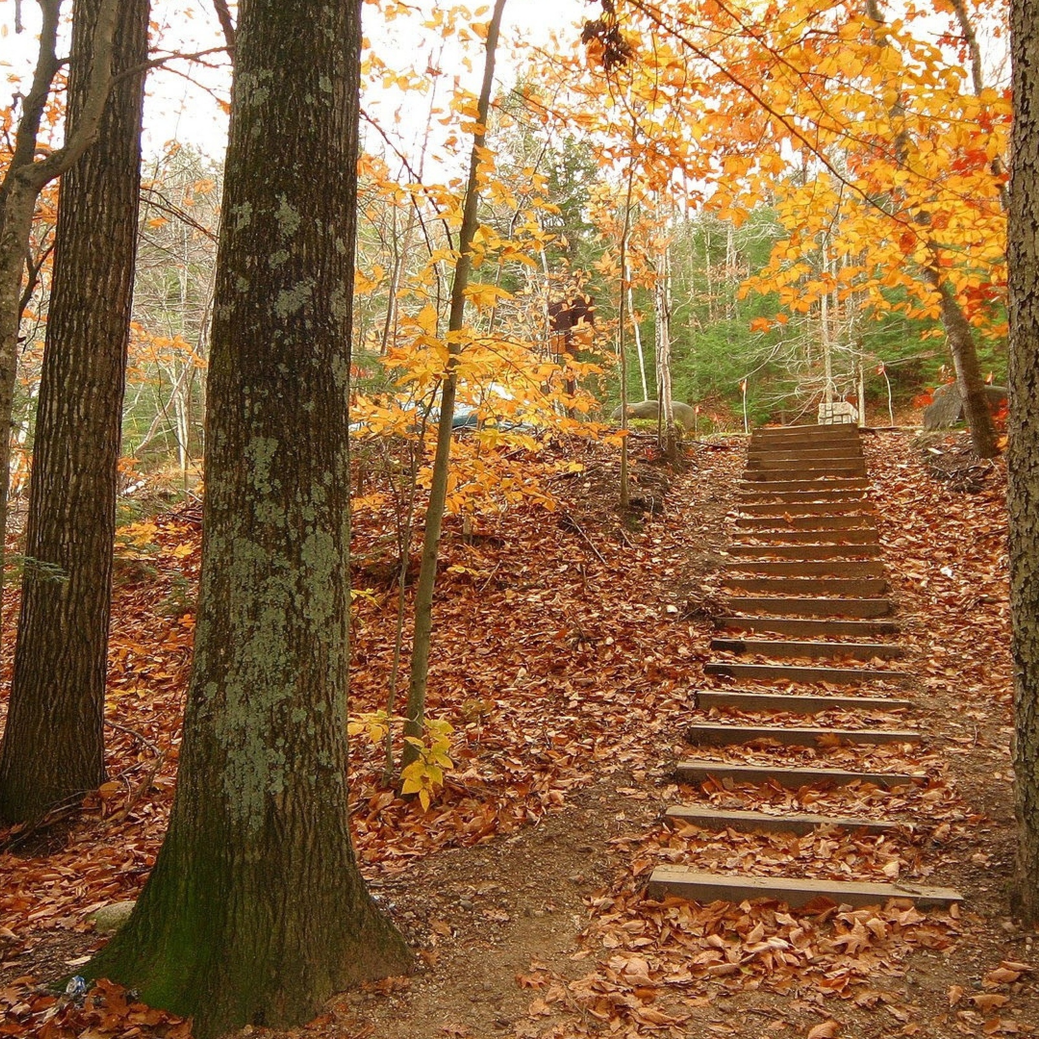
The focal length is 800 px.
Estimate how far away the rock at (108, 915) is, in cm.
356.8
